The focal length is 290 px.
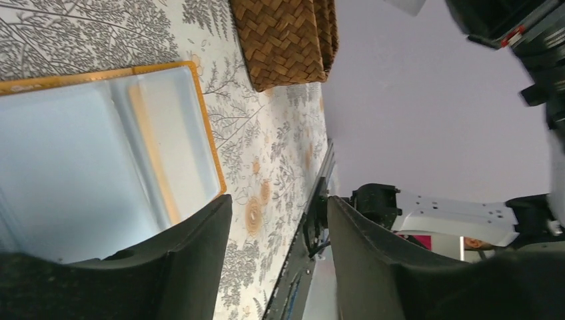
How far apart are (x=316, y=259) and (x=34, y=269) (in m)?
0.552

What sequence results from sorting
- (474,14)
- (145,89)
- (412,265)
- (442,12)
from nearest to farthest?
(412,265) < (145,89) < (474,14) < (442,12)

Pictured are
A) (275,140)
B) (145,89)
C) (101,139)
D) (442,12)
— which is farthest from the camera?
(442,12)

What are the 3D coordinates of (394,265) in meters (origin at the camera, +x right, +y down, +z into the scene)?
(0.024, 0.022, 0.062)

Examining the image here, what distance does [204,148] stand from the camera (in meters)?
0.204

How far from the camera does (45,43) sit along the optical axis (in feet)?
0.385

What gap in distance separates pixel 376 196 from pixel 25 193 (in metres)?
0.494

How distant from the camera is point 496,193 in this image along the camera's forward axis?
2.516 feet

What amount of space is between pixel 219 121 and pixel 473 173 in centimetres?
76.6

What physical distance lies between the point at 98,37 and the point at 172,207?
0.320ft

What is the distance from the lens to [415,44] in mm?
669

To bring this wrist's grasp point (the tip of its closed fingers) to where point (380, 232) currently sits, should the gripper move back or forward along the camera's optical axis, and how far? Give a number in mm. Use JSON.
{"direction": "back", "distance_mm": 55}

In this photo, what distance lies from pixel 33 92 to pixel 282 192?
1.030ft

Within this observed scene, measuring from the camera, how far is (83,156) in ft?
0.388

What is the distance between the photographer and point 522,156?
2.332 feet

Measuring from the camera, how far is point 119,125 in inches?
5.34

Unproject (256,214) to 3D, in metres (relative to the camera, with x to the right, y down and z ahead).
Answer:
(-0.030, 0.055, 0.309)

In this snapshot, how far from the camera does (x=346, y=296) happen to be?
0.343ft

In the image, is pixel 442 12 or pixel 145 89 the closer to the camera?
pixel 145 89

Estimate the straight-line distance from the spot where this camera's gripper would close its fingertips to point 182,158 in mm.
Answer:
74

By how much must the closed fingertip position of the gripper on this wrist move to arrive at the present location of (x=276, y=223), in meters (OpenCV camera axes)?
(-0.008, 0.058, 0.219)

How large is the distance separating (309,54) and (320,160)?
40.5 cm

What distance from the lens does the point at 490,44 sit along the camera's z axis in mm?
265

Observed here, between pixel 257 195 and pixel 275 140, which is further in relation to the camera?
pixel 275 140

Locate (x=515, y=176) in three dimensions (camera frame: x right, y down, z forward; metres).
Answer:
(0.601, 0.034, 0.736)

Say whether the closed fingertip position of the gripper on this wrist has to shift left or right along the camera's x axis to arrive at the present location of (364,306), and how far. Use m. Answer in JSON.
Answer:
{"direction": "right", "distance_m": 0.026}

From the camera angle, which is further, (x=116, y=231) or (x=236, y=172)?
(x=236, y=172)
